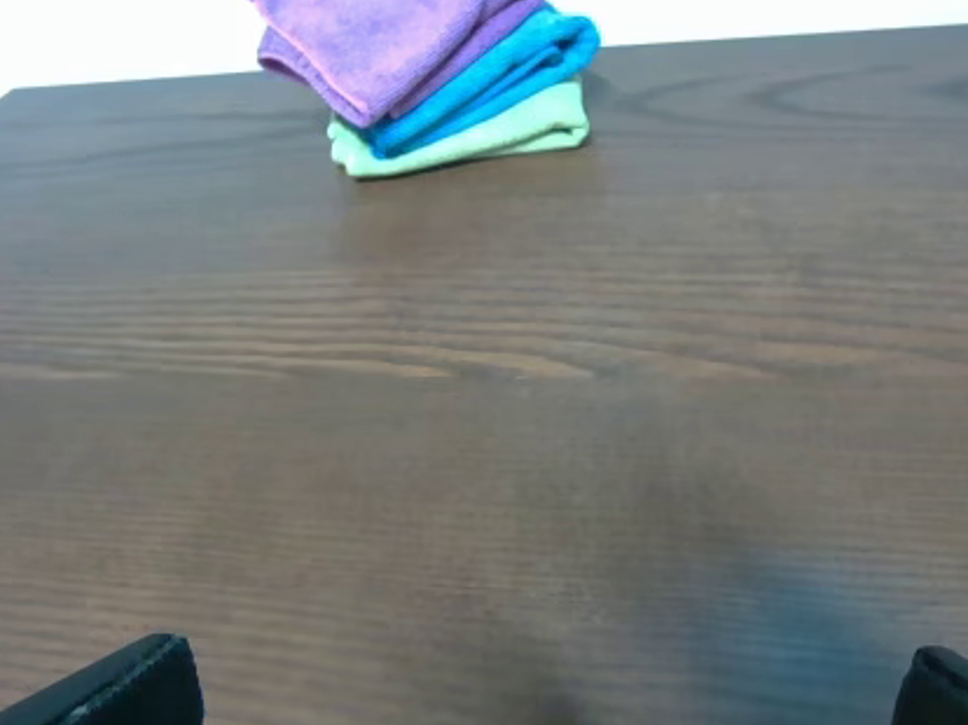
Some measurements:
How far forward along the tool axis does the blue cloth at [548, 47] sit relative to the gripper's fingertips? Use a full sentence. Counting only the direction the gripper points, the blue cloth at [548, 47] is ahead of the jaw tips by 16.5 in.
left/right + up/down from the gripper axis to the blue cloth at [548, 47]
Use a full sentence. To center the blue cloth at [548, 47] on the tool axis, the gripper moves 0.1 in right and 2.7 in up.
